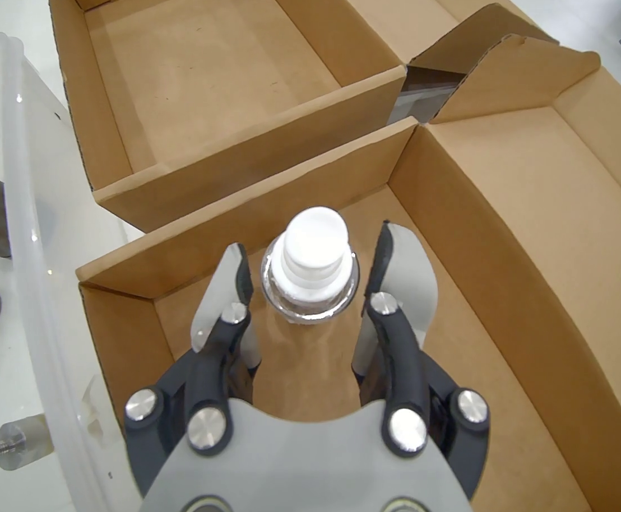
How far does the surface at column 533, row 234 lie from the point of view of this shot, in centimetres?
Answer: 14.0
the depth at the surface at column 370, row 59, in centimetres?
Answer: 19.0
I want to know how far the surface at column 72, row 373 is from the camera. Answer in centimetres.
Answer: 10.0
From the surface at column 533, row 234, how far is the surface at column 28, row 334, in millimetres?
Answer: 237
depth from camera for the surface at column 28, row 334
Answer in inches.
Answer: 3.8
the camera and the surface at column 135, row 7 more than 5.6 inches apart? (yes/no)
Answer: yes
